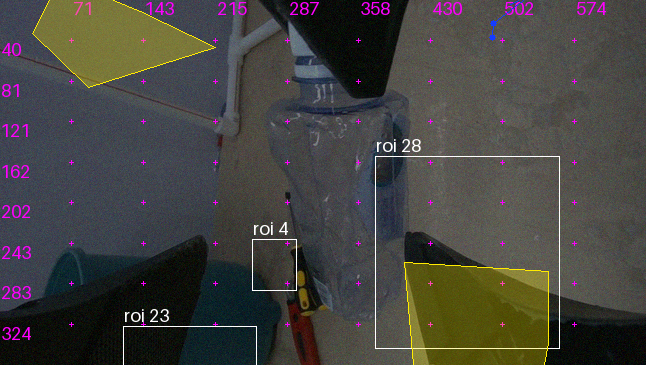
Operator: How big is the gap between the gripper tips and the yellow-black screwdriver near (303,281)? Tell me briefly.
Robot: approx 35.0 centimeters
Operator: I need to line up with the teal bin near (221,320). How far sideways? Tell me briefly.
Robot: Probably 13.6 centimeters left.
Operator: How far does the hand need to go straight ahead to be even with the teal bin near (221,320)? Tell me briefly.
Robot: Approximately 7.8 centimeters.
